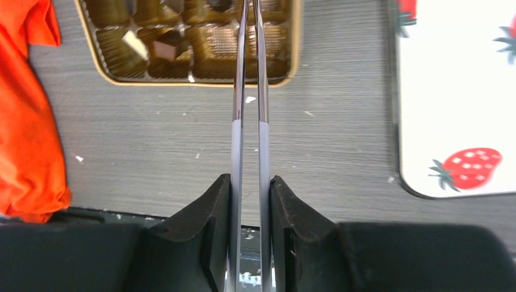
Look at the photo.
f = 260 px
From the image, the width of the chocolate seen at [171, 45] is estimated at three centimetres.
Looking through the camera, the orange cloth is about thirty-eight centimetres away.
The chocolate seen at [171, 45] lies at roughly twenty-three centimetres from the camera.
